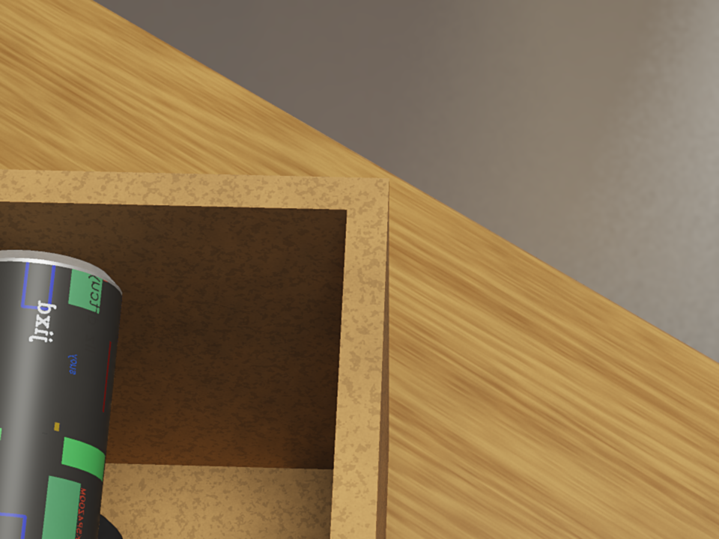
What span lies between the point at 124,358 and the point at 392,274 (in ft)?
0.500

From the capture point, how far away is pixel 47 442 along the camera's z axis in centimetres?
57.3

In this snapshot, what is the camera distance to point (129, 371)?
0.703 meters

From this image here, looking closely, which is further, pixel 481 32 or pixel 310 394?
pixel 481 32

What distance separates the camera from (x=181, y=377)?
705mm

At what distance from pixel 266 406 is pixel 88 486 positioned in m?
0.147

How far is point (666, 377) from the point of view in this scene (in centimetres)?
78.1

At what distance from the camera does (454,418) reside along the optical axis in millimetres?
772

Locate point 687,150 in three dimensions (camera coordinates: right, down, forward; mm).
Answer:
(275, -100, 1664)

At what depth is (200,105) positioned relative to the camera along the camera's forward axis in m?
0.863

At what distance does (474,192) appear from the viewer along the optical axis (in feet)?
5.385

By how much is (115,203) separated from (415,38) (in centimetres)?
113.9

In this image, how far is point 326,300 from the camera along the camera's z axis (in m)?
0.661

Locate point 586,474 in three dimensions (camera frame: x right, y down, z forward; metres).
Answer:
(0.086, 0.078, 0.757)

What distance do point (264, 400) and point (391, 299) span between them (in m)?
0.106

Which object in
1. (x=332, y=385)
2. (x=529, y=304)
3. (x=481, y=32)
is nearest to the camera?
(x=332, y=385)

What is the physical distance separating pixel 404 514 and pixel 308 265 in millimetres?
144

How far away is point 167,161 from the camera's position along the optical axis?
846 millimetres

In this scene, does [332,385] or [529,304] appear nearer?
[332,385]

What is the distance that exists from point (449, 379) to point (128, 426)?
13.1 cm

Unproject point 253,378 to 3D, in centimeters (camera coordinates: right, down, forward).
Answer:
(-3.8, 3.9, 70.4)

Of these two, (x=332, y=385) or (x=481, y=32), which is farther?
(x=481, y=32)

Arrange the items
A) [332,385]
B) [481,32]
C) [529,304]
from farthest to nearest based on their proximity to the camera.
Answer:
[481,32] > [529,304] > [332,385]
